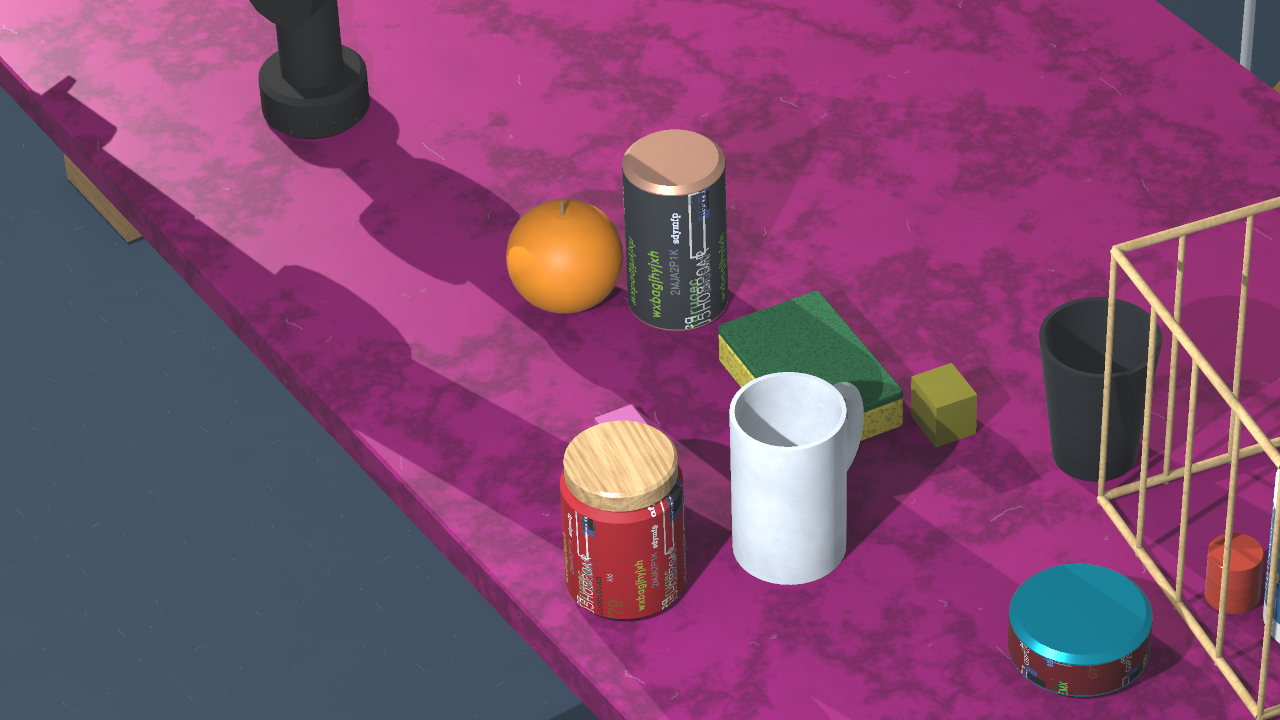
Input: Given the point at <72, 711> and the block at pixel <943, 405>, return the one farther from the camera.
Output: That would be the point at <72, 711>.
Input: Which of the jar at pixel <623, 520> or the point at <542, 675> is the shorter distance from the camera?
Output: The jar at pixel <623, 520>, by the look of it.
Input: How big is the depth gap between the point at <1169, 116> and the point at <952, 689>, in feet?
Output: 1.3 feet farther.
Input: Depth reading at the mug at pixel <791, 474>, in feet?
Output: 8.3 feet.
